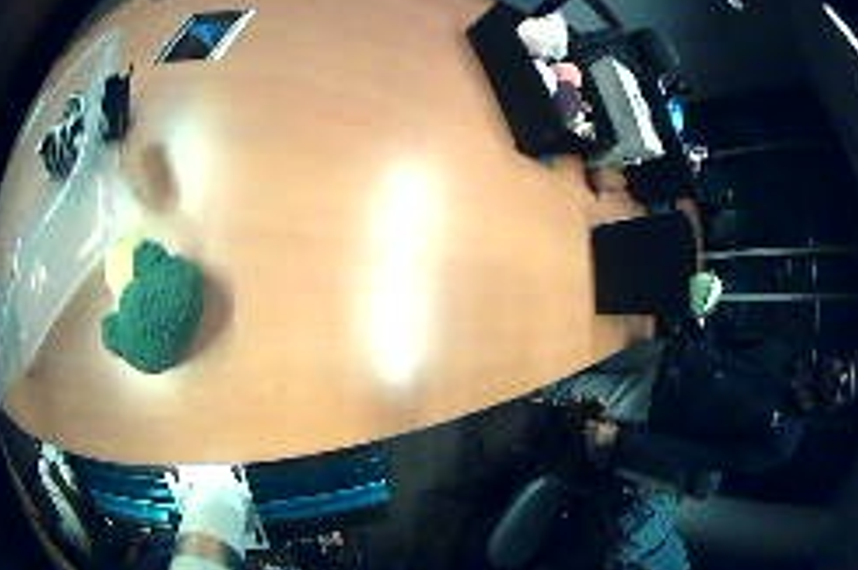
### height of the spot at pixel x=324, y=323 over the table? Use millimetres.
Its height is 0 millimetres.

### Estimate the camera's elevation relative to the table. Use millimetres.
It's 368 millimetres up.

